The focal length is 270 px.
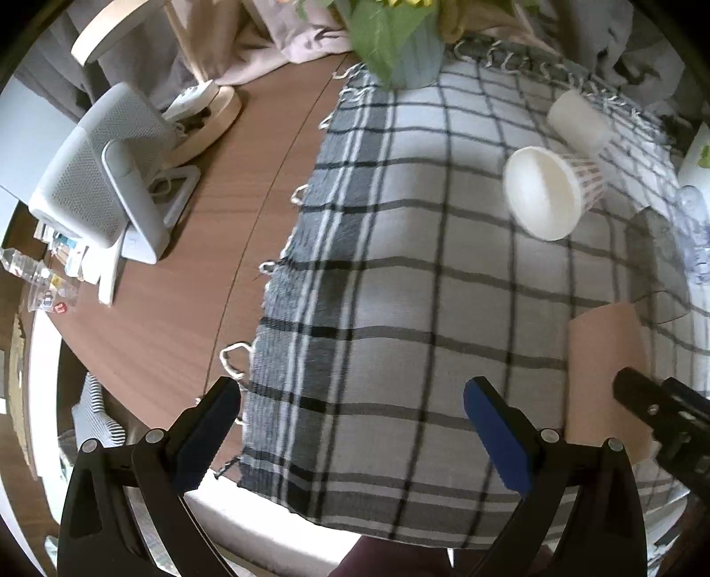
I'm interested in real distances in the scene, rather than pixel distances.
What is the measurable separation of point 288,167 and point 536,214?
0.241 metres

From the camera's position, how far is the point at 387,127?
246mm

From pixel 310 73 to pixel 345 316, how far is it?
408 millimetres

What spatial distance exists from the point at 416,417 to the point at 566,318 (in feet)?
0.463

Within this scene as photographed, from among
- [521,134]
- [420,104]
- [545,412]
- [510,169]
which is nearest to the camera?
[545,412]

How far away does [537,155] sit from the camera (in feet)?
0.457

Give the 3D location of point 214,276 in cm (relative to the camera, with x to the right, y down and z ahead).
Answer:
(-13.2, -2.4, 24.0)

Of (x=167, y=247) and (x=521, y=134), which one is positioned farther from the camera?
(x=167, y=247)

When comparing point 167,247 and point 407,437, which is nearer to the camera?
point 407,437

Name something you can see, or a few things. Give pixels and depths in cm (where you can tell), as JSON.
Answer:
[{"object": "white fan", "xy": [102, 195]}, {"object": "wooden table", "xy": [177, 284], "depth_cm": 24.9}]

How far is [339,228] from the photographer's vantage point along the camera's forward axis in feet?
0.720

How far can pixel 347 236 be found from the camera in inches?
8.50

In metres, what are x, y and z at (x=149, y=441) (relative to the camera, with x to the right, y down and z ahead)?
(-0.062, 0.043, 0.058)

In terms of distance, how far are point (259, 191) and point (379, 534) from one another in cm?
33.2

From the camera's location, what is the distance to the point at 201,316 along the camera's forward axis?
0.757 feet

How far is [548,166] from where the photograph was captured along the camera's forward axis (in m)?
0.136

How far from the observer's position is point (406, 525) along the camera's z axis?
14.8 centimetres

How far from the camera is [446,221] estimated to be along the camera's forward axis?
8.03 inches
